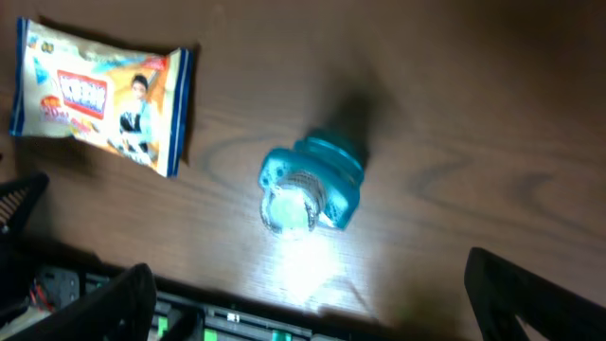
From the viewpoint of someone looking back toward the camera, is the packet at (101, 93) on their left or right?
right
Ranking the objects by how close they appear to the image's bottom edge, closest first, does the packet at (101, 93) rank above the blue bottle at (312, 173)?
no
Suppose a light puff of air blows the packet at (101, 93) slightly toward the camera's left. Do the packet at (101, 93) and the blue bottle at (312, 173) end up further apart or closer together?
further apart
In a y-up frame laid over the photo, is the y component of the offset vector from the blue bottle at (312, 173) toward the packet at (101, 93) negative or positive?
positive
